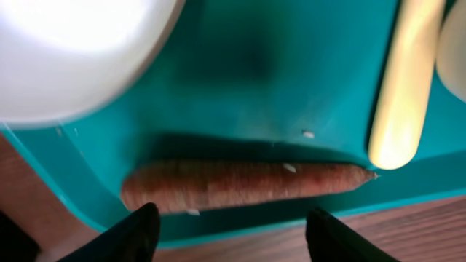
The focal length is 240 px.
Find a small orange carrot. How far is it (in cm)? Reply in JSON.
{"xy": [244, 185], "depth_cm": 12.3}
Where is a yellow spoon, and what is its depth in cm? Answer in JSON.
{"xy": [404, 87], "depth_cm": 9.9}
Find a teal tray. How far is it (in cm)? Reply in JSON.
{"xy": [277, 87], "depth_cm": 11.0}
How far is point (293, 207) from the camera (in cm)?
13.4
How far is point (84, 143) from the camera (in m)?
0.13
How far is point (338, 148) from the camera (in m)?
0.12
